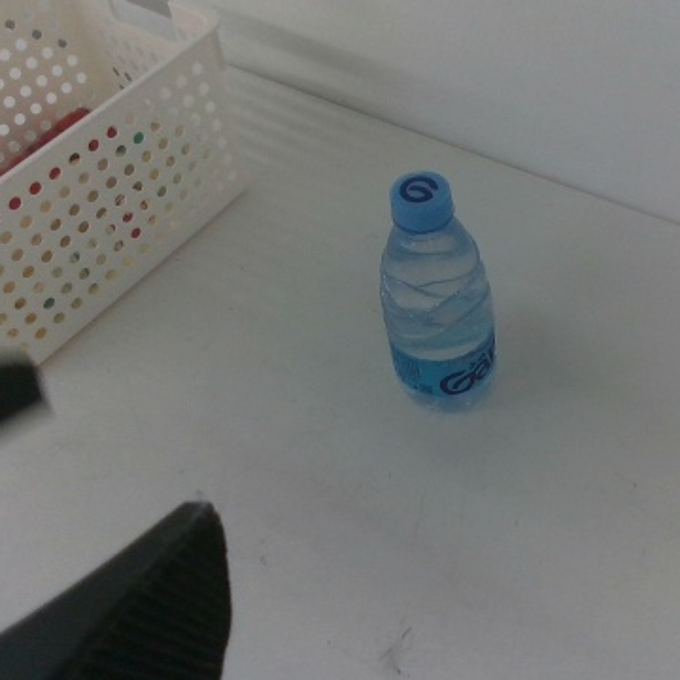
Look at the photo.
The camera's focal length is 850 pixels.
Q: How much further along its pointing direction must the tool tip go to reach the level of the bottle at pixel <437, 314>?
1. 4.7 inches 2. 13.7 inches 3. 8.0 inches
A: 2.
